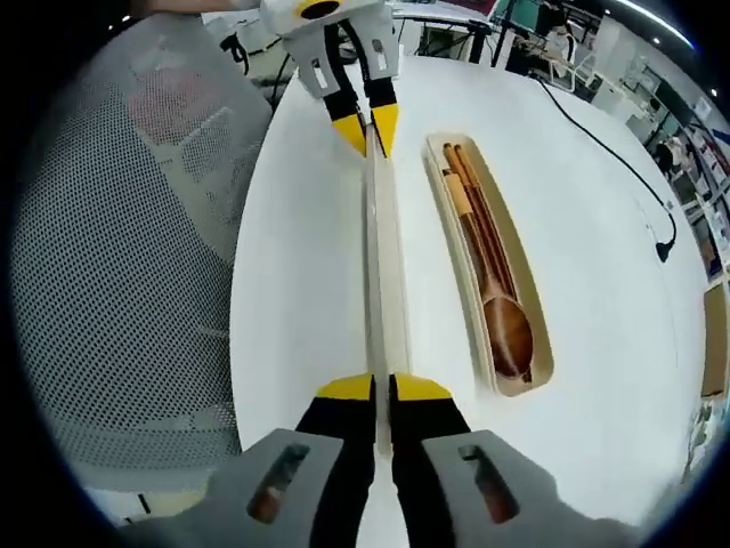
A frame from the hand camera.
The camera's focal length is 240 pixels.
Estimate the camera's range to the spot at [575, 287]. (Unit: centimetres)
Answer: The depth of the spot at [575, 287] is 17.0 cm.
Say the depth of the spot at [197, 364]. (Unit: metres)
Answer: The z-distance from the camera to the spot at [197, 364] is 0.142 m.
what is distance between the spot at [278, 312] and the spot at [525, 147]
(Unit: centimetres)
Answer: The distance from the spot at [278, 312] to the spot at [525, 147] is 34.0 cm.
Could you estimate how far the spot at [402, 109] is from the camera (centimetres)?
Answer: The spot at [402, 109] is at a depth of 27.1 cm.
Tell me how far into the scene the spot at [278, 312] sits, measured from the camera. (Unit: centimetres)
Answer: The spot at [278, 312] sits 16.7 cm from the camera.
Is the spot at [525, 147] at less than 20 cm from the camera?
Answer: no
